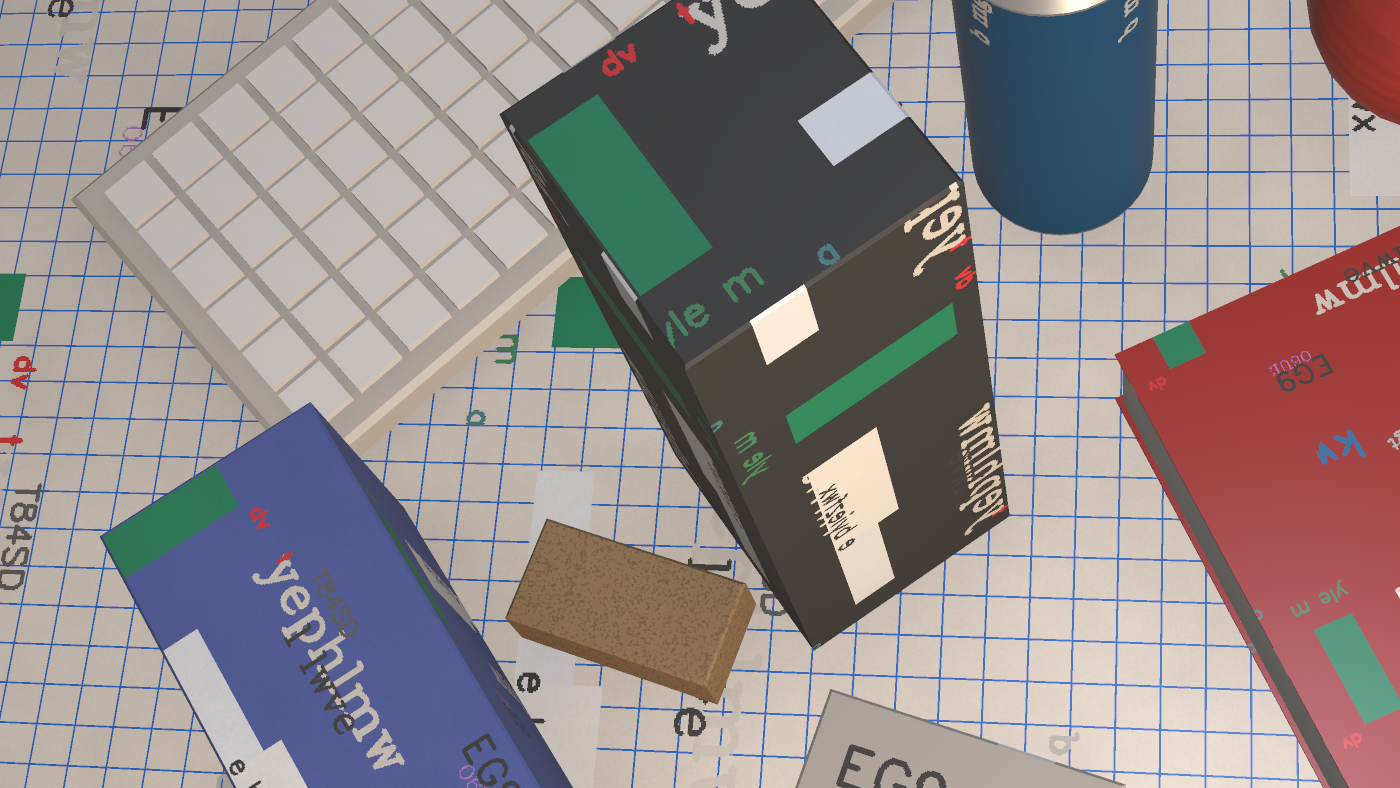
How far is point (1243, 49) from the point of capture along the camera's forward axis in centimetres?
69.7

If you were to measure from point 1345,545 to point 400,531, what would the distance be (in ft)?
0.818

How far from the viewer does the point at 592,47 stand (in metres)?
0.715

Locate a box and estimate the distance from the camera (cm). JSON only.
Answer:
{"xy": [632, 610], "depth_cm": 64.1}

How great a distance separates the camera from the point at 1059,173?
25.33 inches

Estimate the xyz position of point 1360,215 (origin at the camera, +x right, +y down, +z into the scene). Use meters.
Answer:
(0.191, -0.052, 0.671)

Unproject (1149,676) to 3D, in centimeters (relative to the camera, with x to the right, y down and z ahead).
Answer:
(12.2, 7.7, 63.3)

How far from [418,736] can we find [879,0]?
28.0 cm

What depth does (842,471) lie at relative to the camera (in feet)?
1.808

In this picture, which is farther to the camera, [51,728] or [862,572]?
[51,728]

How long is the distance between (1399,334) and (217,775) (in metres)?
0.352

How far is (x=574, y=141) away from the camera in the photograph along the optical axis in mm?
479

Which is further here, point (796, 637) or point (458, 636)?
point (796, 637)

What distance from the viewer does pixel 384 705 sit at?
0.572 m

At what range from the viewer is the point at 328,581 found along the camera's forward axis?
0.587m

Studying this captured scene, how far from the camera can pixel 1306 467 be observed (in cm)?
61.2

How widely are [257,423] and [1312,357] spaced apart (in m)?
0.311
